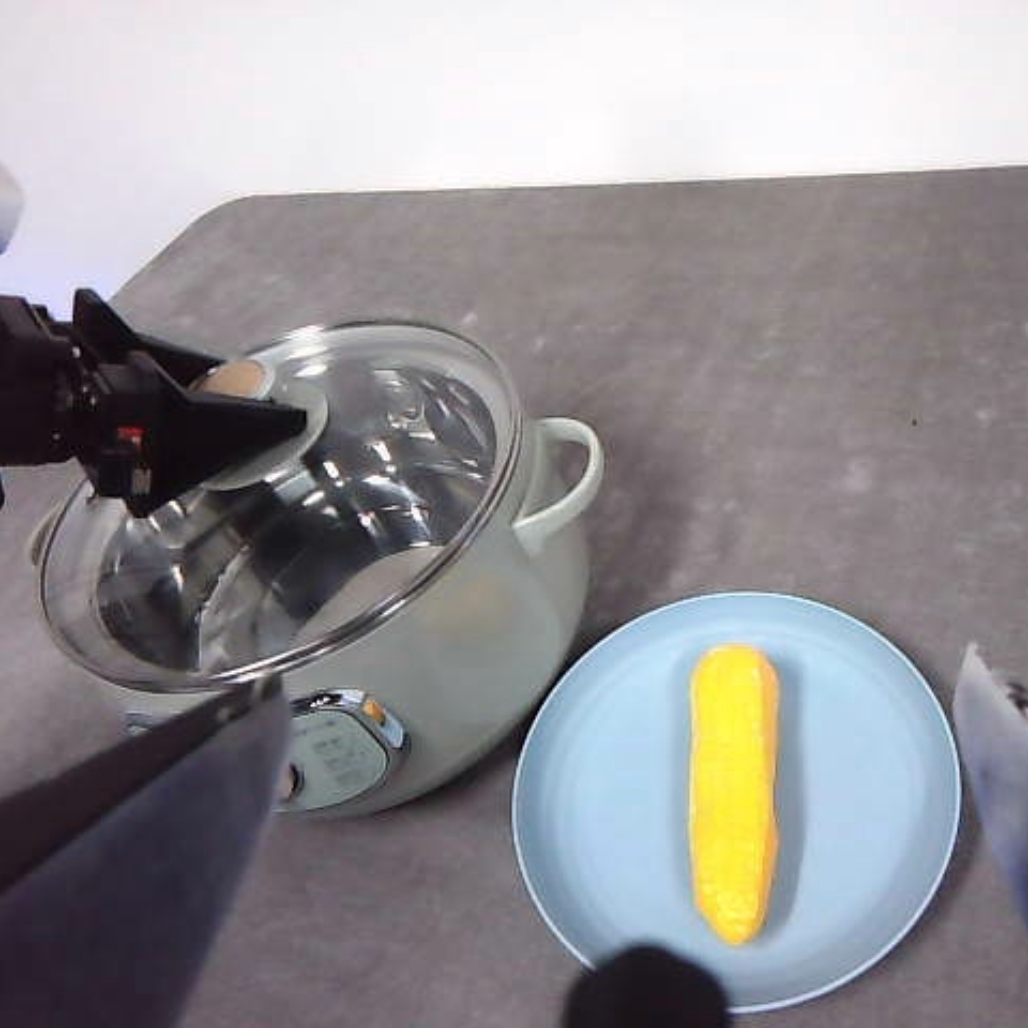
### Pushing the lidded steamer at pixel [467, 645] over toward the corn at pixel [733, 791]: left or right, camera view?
Right

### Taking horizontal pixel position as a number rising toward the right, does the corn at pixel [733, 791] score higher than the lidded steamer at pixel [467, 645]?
Yes

